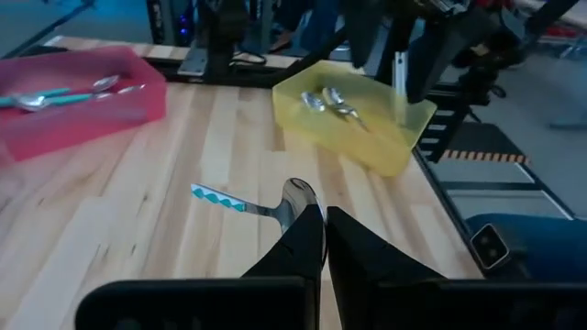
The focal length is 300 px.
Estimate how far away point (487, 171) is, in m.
1.998
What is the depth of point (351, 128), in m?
0.461
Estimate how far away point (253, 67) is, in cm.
66.9
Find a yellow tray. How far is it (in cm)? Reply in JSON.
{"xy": [378, 147], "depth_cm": 45.3}
